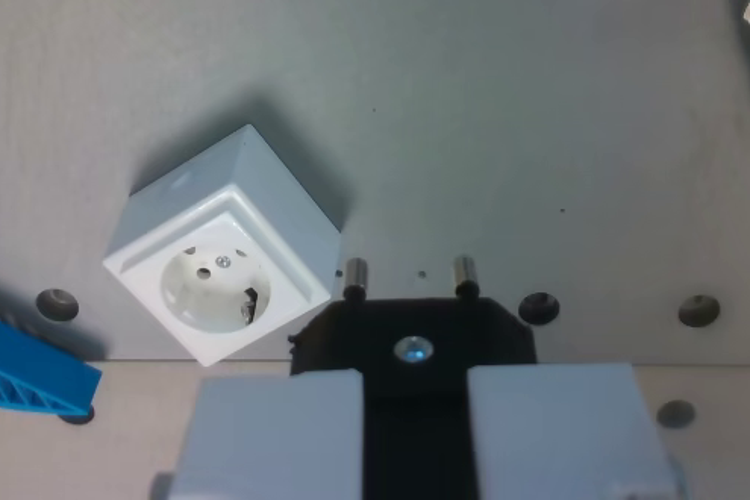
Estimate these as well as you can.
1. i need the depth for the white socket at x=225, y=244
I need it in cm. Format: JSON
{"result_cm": 33.0}
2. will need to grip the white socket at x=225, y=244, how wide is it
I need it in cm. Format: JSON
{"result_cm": 7.4}
